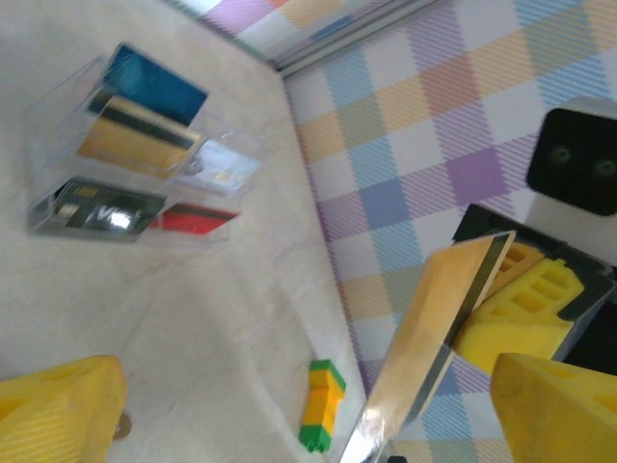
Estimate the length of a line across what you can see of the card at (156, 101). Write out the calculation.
Physical span ≈ 8.0 cm
Edges: (104, 74), (192, 119)
Apparent span = √((192 - 104)² + (119 - 74)²) = 99 px
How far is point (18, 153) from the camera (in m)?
0.286
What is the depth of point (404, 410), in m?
0.131
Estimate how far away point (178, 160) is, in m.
0.340
